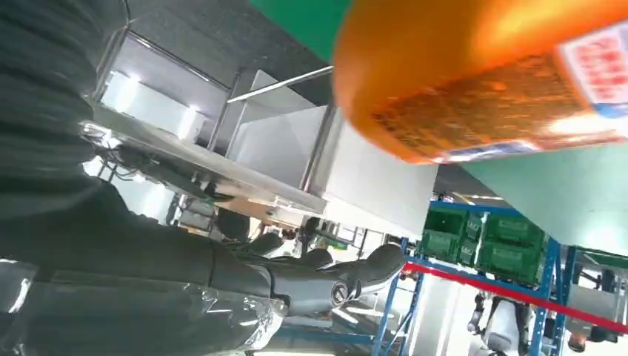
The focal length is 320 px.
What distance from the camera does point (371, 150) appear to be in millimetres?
1222

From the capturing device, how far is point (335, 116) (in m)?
1.193

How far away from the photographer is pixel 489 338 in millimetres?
2904

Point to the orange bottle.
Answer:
(482,82)
